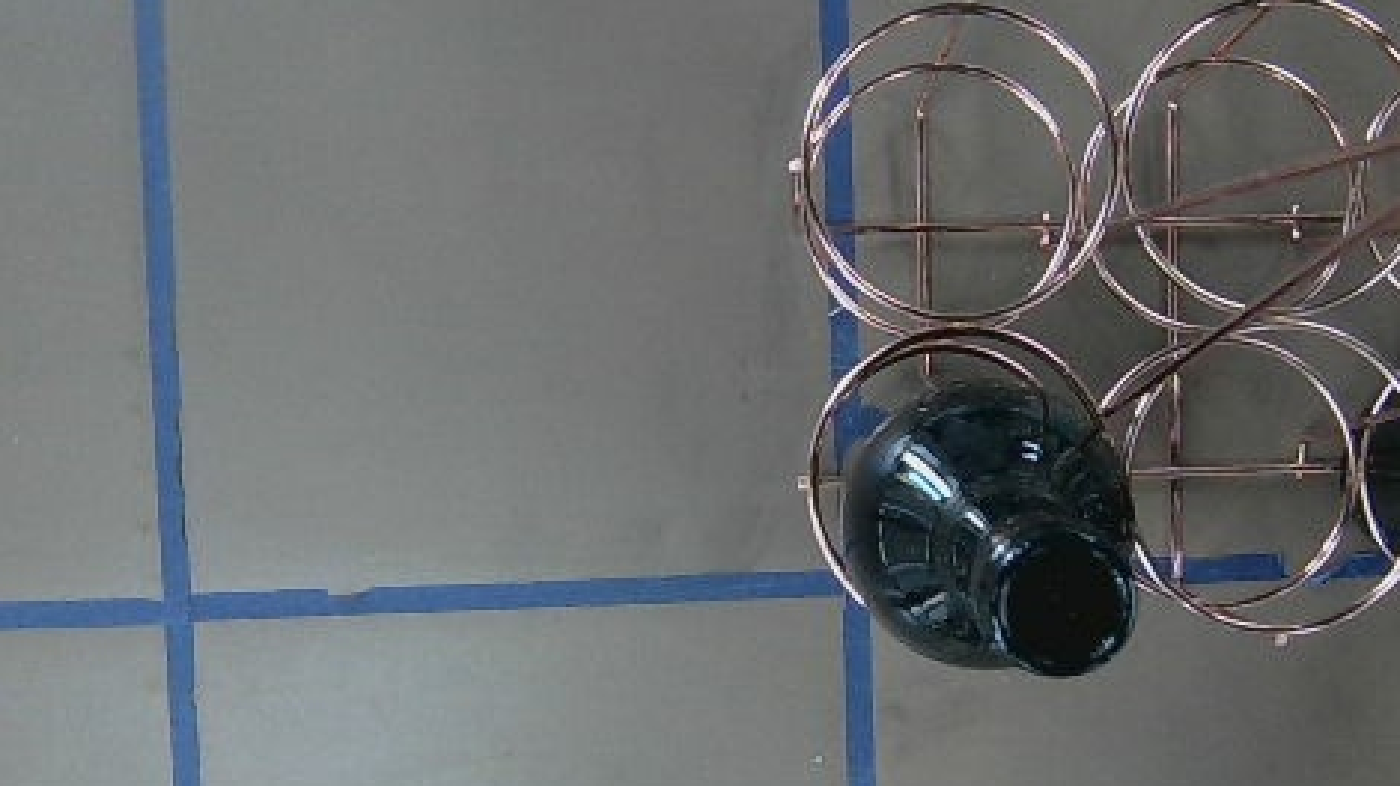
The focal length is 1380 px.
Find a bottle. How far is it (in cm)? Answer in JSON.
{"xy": [987, 495], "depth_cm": 29.9}
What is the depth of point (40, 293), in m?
0.490
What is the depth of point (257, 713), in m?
0.497
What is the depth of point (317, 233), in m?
0.488
